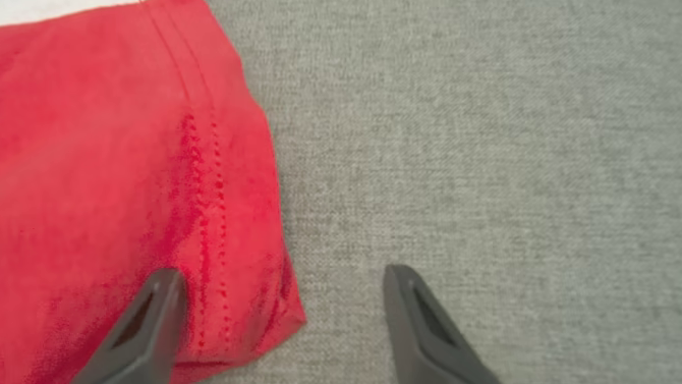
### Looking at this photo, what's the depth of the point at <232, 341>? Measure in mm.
104

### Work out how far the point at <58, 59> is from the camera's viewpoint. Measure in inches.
5.5

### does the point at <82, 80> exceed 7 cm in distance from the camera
Yes

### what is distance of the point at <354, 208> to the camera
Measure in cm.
13.1

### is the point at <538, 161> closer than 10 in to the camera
Yes

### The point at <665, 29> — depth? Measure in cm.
16.8

